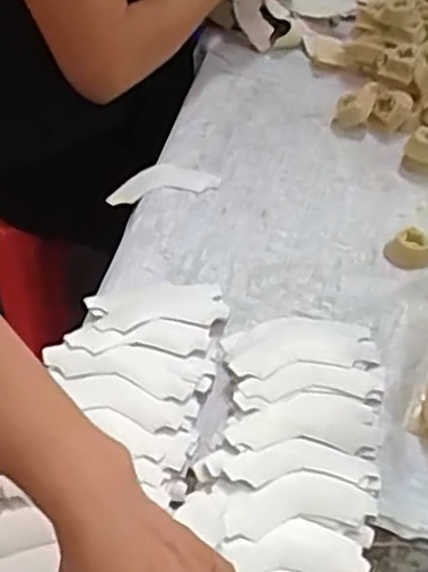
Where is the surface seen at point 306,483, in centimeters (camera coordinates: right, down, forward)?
(6.6, 14.3, 54.3)

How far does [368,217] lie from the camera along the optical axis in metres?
0.754

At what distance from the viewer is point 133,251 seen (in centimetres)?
68.7

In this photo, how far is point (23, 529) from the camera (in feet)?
1.612

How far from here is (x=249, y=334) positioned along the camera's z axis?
2.094 ft

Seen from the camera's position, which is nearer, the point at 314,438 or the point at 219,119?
the point at 314,438

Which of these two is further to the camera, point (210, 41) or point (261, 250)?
point (210, 41)

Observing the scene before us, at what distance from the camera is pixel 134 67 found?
2.353ft

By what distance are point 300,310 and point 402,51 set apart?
38.3 cm

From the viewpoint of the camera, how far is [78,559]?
1.049 feet

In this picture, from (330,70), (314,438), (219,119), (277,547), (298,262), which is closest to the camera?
(277,547)

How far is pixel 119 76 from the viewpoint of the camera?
71.9 centimetres

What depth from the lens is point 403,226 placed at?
74.6cm

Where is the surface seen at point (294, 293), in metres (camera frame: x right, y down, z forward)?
(0.072, 0.006, 0.679)

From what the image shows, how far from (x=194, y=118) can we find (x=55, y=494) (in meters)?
0.583

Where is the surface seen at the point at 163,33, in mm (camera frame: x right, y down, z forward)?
(-53, -264, 746)

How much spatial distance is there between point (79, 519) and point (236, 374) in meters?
0.296

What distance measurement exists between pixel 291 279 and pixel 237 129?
8.91 inches

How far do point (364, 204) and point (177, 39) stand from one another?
0.856 feet

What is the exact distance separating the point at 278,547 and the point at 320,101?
54.6 cm

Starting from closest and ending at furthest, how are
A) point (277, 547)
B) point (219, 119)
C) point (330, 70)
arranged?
1. point (277, 547)
2. point (219, 119)
3. point (330, 70)

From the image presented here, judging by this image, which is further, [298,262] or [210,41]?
[210,41]

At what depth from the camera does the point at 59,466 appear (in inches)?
12.35
